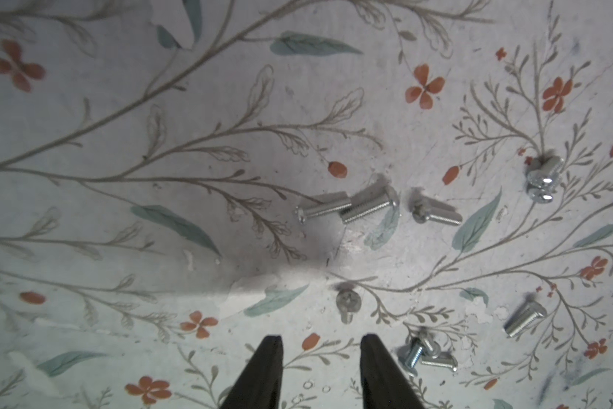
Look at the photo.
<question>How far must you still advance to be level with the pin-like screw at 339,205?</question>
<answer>2.9 centimeters</answer>
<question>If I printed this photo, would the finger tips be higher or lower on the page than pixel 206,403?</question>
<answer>higher</answer>
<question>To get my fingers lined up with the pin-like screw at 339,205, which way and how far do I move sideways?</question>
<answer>0.5 centimeters right</answer>
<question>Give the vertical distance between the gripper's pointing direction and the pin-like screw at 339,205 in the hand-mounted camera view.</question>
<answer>4.3 centimeters up</answer>
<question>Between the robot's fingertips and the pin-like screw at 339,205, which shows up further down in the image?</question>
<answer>the robot's fingertips</answer>
